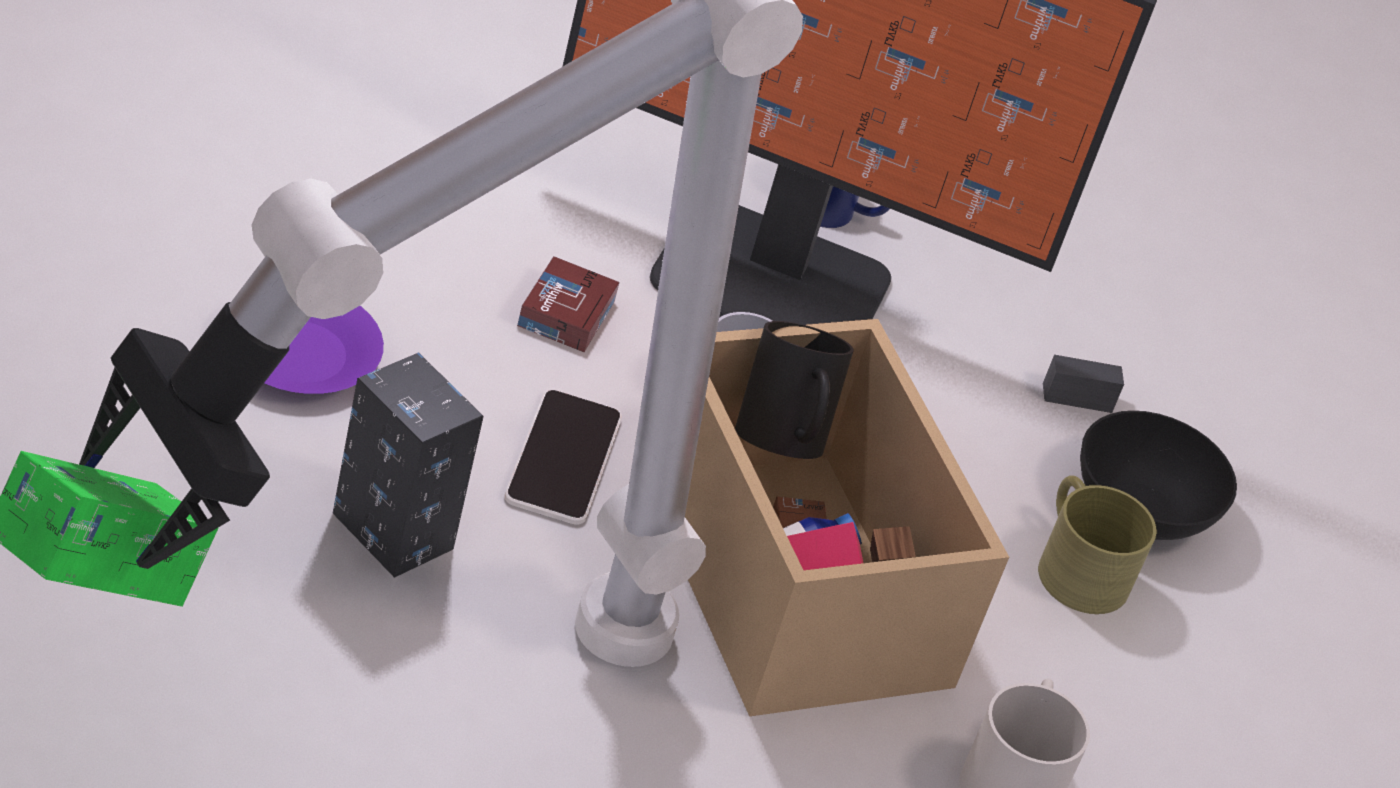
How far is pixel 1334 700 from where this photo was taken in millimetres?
2664

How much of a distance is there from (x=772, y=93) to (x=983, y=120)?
209 millimetres

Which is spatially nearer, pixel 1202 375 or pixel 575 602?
pixel 575 602

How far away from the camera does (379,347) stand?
8.870 ft

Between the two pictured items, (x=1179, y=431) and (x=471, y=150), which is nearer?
(x=471, y=150)

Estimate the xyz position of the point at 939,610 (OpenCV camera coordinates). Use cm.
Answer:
(20.5, 18.5, 248.0)

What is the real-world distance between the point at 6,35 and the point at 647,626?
0.982m

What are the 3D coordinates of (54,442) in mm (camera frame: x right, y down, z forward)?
(-568, 43, 2556)

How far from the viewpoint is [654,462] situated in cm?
235.6

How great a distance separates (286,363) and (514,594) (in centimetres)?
33.3

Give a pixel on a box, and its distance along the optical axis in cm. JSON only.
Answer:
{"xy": [406, 463], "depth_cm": 244.4}

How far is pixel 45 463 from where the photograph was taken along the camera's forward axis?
6.713ft

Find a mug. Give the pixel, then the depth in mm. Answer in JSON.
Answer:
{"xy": [1095, 547], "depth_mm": 2626}

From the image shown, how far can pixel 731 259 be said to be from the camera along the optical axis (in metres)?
2.926

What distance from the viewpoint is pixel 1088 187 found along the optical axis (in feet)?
10.377

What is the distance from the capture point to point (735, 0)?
2.012 m

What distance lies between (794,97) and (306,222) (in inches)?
35.34

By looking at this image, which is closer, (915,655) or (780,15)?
(780,15)

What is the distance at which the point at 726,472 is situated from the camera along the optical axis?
249.7 centimetres
